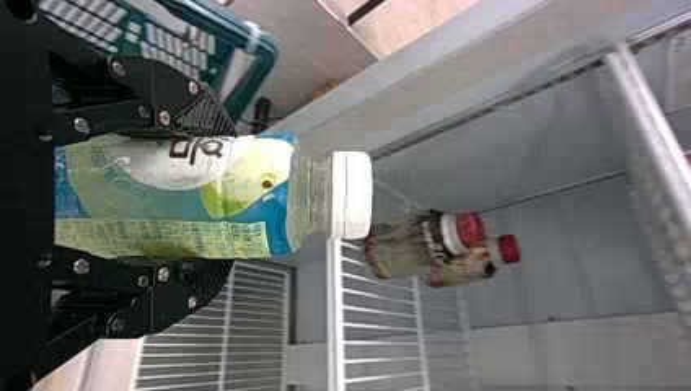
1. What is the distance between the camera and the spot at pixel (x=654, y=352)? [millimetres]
444 mm
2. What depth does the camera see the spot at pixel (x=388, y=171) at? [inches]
19 in
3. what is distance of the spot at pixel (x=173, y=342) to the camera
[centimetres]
66 cm
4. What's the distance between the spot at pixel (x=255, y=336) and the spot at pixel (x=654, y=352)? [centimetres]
70 cm
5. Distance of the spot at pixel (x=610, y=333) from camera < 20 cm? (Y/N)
N
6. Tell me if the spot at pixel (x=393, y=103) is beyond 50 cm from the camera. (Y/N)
N
